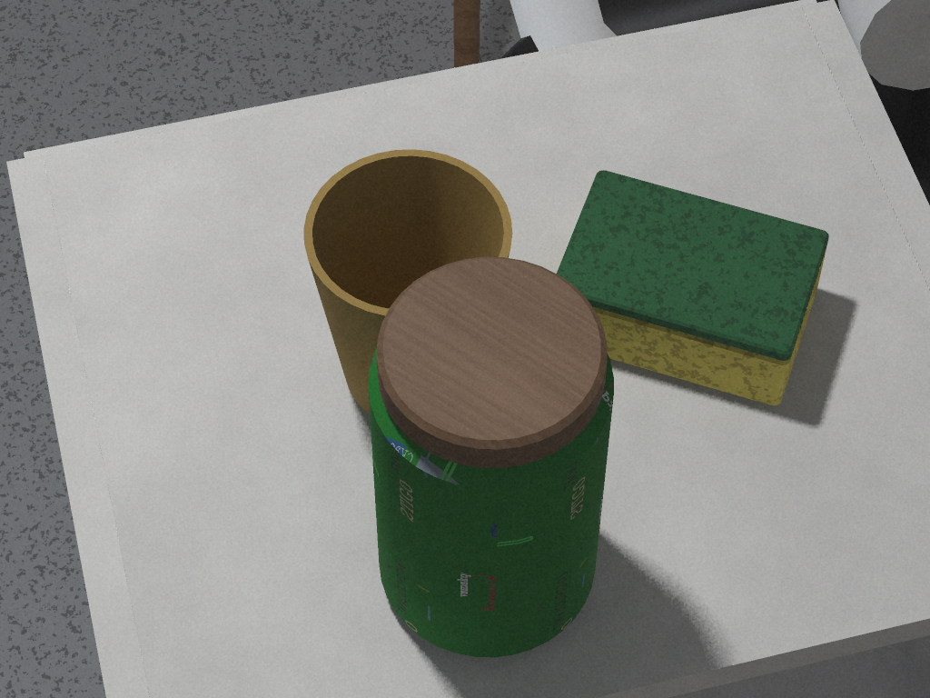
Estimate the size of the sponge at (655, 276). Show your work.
True size ≈ 9.2 cm
Endpoints: (566, 250), (806, 320)
Size in the image = sqrt((806 - 566)^2 + (320 - 250)^2) = 250 px
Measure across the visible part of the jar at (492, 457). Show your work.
True size ≈ 7.4 cm
Endpoints: (372, 457), (607, 457)
Size in the image = 607 - 372 = 235 px
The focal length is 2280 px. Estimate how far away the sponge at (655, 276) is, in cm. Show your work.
Depth = focal length * true size / size in the image = 2280 * 9.2 / 250 = 83.9 cm
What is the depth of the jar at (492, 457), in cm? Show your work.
Depth = focal length * true size / size in the image = 2280 * 7.4 / 235 = 71.8 cm
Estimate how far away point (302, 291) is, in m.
0.882
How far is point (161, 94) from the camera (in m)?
2.617
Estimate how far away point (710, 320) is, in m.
0.830
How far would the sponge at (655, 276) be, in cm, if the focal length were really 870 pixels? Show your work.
Depth = focal length * true size / size in the image = 870 * 9.2 / 250 = 32.0 cm
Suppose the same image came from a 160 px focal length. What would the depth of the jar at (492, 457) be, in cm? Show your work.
Depth = focal length * true size / size in the image = 160 * 7.4 / 235 = 5.0 cm
